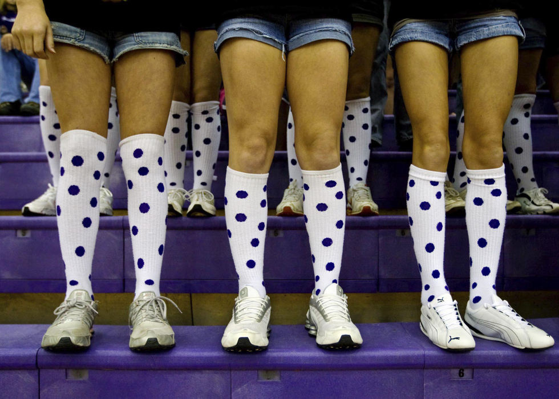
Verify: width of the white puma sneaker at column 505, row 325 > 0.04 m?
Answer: Yes.
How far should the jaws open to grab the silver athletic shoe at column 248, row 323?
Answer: Roughly 0.09 m.
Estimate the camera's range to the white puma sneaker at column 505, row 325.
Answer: Roughly 1.33 m.
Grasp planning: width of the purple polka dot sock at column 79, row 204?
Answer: Roughly 0.09 m.
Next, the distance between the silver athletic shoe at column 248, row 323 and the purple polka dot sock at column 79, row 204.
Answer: Roughly 0.45 m.
